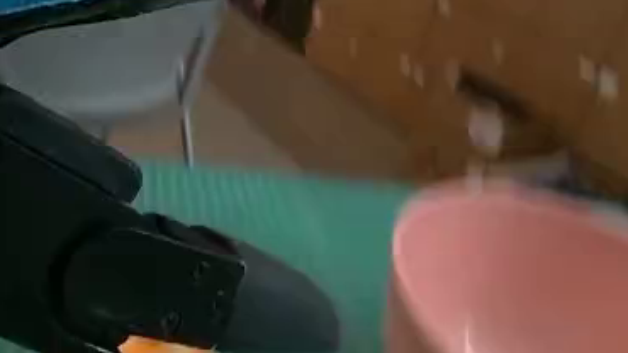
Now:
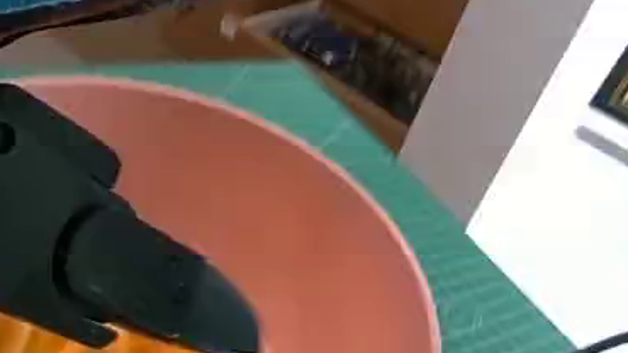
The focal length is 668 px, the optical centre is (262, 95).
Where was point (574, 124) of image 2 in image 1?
out of view
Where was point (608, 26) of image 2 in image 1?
out of view
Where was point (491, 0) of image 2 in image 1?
out of view
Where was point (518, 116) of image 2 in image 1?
out of view
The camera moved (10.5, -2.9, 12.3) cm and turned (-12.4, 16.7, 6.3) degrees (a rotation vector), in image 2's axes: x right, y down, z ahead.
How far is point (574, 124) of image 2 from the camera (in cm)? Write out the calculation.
Match in image 1: out of view, so can't triangulate
Depth by eye ~ 104.6 cm
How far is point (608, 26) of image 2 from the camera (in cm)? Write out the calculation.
Match in image 1: out of view, so can't triangulate
Depth by eye ~ 92.5 cm
